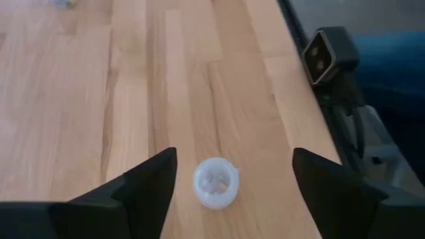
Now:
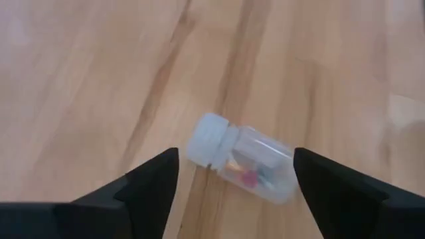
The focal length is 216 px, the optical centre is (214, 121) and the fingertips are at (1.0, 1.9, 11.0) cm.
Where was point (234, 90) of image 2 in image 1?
[157, 104]
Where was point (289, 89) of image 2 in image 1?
[194, 87]
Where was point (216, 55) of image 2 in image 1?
[138, 86]
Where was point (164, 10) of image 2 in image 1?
[95, 73]
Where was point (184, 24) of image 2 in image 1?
[111, 76]
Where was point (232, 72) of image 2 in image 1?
[152, 92]
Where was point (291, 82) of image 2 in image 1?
[194, 81]
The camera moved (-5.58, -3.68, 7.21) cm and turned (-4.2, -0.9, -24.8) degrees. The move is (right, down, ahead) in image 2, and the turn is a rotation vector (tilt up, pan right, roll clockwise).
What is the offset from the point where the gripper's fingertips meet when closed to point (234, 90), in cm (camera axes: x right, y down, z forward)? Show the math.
Same point in image 1: (157, 104)
Lens distortion: small
Without the rotation = (157, 104) rotated by (4.2, 0.9, 24.8) degrees = (176, 67)
Disparity in x = 176 - 234 = -58 px
Pixels from centre = 176 - 214 = -38 px
Depth = (focal length * move right - pixels from centre * move ahead) / disparity = (216 * (-5.58) - (-38) * 7.21) / (-58) = (-1205.28 - (-273.98)) / (-58) = -931.3 / (-58) = 16.1 cm
Right of the camera = (x - centre x) * depth / focal length = (234 - 214) * 16.1 / 216 = 1.5 cm
Down from the camera = (y - centre y) * depth / focal length = (90 - 121) * 16.1 / 216 = -2.3 cm
From the fingertips = (right, down, depth) - fingertips = (1.5, -2.3, 16.1) - (1.0, 1.9, 11.0) = (0.5, -4.2, 5.1) cm
Between the fingers? no
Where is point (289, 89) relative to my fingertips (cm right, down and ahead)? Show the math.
Same point in image 1: (194, 87)
Lens distortion: small
Without the rotation = (194, 87) rotated by (4.2, 0.9, 24.8) degrees = (217, 66)
Disparity in x = 217 - 289 = -72 px
Pixels from centre = 217 - 214 = 3 px
Depth = (focal length * move right - pixels from centre * move ahead) / disparity = (216 * (-5.58) - 3 * 7.21) / (-72) = (-1205.28 - 21.63) / (-72) = -1226.91 / (-72) = 17.0 cm
Right of the camera = (x - centre x) * depth / focal length = (289 - 214) * 17.0 / 216 = 5.9 cm
Down from the camera = (y - centre y) * depth / focal length = (89 - 121) * 17.0 / 216 = -2.5 cm
From the fingertips = (right, down, depth) - fingertips = (5.9, -2.5, 17.0) - (1.0, 1.9, 11.0) = (4.9, -4.4, 6.0) cm
Between the fingers? no
